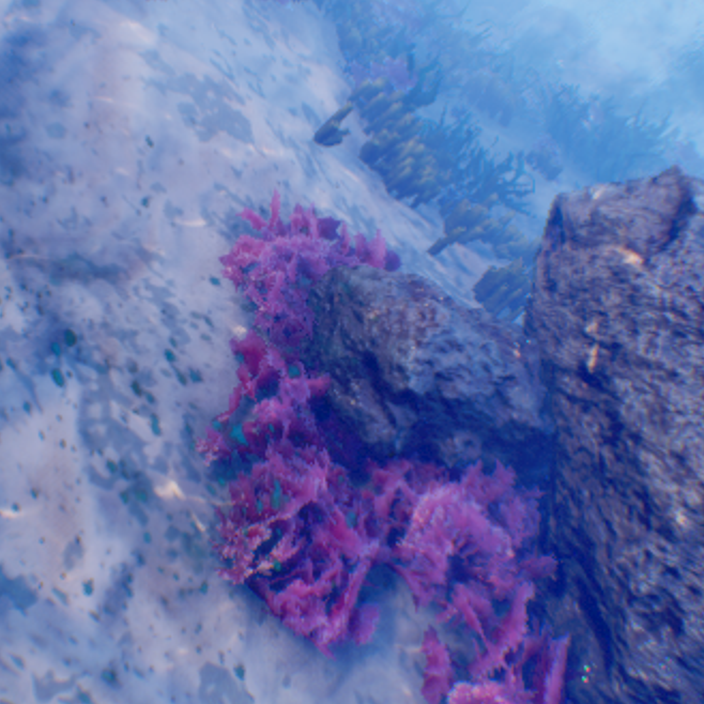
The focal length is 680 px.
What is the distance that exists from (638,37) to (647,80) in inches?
109

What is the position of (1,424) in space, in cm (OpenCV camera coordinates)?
(-243, 49, 448)

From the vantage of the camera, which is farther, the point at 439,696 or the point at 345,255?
the point at 345,255

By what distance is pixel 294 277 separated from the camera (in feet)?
21.7

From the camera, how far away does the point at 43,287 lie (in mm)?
5293

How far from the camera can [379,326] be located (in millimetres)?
5888

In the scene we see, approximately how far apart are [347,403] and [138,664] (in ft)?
8.54

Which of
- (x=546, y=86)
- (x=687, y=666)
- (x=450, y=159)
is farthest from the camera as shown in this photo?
(x=546, y=86)

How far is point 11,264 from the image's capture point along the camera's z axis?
5220 mm

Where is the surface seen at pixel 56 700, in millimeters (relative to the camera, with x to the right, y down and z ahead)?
(-1704, 1978, 3868)

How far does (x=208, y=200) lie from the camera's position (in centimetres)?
697

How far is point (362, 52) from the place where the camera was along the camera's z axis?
39.3 feet

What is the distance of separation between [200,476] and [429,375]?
199 cm

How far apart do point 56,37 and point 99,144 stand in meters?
1.42

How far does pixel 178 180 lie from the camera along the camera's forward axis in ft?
22.4

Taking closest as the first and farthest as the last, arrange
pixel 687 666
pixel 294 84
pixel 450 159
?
1. pixel 687 666
2. pixel 294 84
3. pixel 450 159

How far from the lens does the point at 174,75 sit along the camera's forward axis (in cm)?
754

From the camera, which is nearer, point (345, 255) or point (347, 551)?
point (347, 551)

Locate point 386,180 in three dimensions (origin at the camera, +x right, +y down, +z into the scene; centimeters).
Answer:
(45, -255, 1003)

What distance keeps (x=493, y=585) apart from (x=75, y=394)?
3.72m

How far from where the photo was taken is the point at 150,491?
4951 millimetres

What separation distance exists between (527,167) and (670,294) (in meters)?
9.39

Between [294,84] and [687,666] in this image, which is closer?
[687,666]
